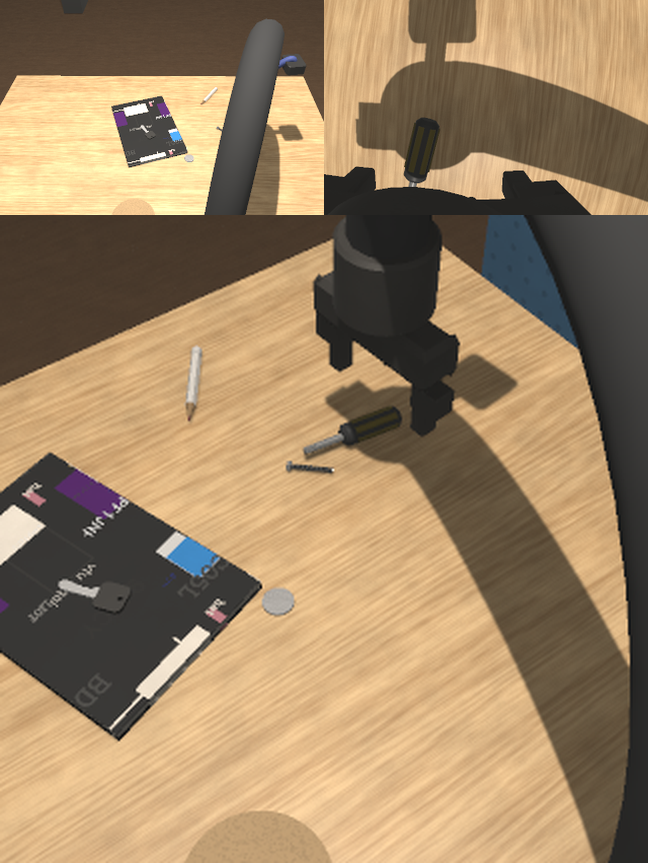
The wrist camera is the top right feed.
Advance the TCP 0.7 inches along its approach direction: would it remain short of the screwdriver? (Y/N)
Y
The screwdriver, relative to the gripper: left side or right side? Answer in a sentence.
The lateral correction needed for the screwdriver is to the left.
